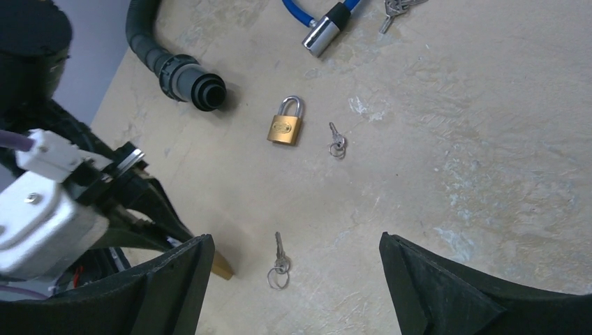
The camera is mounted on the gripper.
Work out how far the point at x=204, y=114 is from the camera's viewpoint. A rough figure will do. 45 centimetres
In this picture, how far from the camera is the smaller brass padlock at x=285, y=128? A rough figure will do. 34 centimetres
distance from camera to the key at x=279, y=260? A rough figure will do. 32 centimetres
